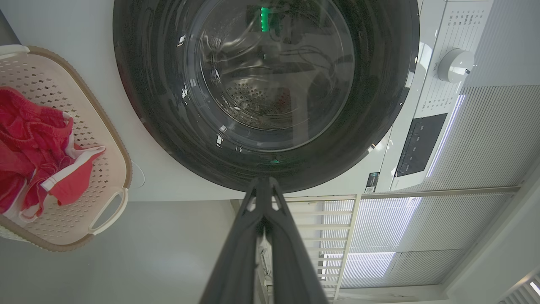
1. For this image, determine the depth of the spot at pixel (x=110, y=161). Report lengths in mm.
It's about 445mm away.
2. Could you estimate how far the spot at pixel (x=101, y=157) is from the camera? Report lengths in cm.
Depth: 43.9cm.
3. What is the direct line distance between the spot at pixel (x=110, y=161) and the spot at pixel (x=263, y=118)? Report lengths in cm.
35.7cm or so.
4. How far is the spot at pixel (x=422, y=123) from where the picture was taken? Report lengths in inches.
15.9in.
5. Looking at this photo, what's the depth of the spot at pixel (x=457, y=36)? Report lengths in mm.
Around 322mm.
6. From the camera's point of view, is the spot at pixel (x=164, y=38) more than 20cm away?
Yes.
